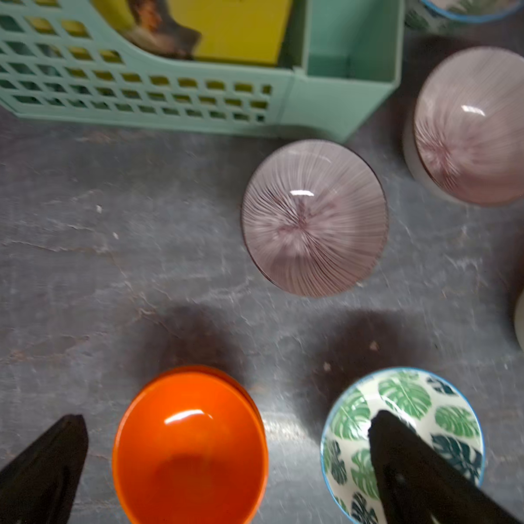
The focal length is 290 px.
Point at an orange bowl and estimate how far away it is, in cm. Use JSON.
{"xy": [190, 448], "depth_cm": 25.2}
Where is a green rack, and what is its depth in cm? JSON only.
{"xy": [41, 53], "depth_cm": 19.8}
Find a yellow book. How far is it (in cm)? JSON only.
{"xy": [201, 29], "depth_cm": 18.9}
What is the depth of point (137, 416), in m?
0.221
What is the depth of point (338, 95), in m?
0.209
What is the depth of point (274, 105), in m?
0.232
